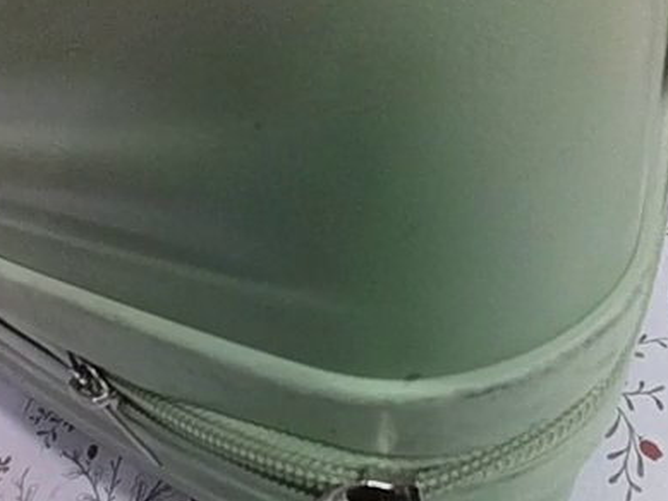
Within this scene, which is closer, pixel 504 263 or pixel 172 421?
pixel 504 263

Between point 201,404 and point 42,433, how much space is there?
0.726ft

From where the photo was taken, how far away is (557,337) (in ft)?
0.241

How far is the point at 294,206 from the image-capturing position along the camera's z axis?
6.3cm

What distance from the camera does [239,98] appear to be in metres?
0.058

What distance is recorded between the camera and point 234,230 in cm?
6.9

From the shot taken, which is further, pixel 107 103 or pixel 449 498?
pixel 449 498

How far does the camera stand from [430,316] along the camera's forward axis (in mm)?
67

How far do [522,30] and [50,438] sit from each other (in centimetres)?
28.7

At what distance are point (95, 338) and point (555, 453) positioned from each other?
8.4cm

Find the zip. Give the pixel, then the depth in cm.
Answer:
(504, 452), 8.3 cm

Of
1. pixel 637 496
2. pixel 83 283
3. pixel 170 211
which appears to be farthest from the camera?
pixel 637 496

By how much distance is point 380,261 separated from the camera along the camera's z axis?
0.208 ft

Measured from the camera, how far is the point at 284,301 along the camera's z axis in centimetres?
7.2

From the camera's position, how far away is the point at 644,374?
0.223 metres

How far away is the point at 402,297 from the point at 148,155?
0.035 m

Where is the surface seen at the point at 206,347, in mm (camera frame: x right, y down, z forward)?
(-19, 14, 84)

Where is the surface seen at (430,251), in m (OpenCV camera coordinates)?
(0.010, 0.000, 0.062)
